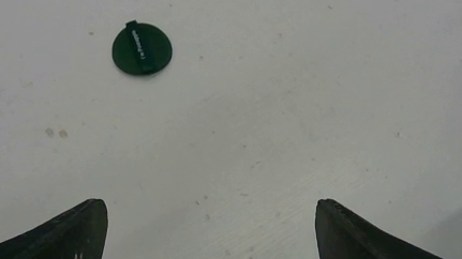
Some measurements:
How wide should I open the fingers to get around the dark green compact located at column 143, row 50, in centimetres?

5.1 centimeters.

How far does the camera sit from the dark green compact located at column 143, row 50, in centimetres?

35.7 centimeters.

